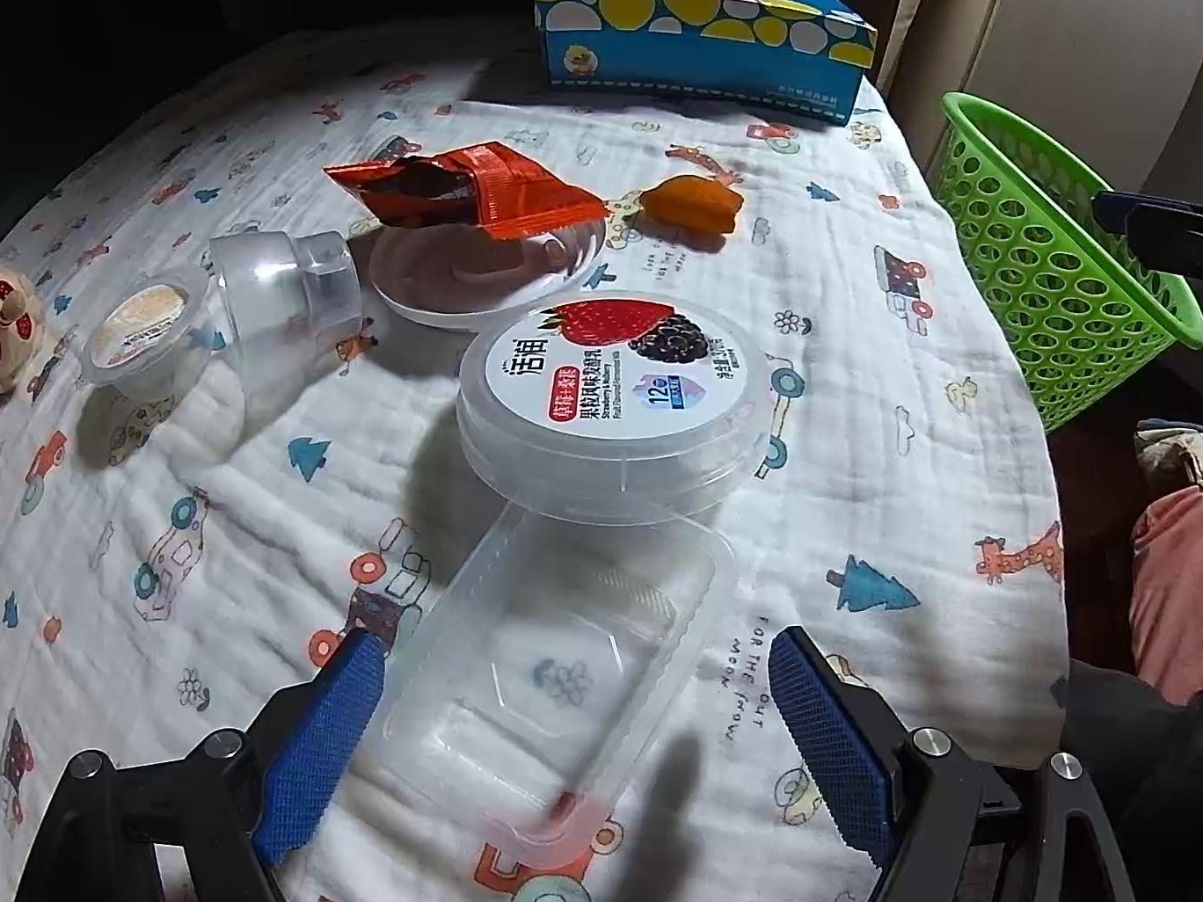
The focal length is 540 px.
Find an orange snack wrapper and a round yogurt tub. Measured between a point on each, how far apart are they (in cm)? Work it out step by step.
Orange snack wrapper: at (492, 189), depth ≈ 15.9 cm
Round yogurt tub: at (609, 408), depth ≈ 13.1 cm
Offset across the image ≈ 8.7 cm
Depth offset = 15.9 − 13.1 = 2.8 cm
Total distance = √(offset across the image² + depth offset²) = √(8.7² + 2.8²) = 9.1 cm
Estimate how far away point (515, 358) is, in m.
0.147
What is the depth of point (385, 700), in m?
0.135
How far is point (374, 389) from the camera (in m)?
0.183
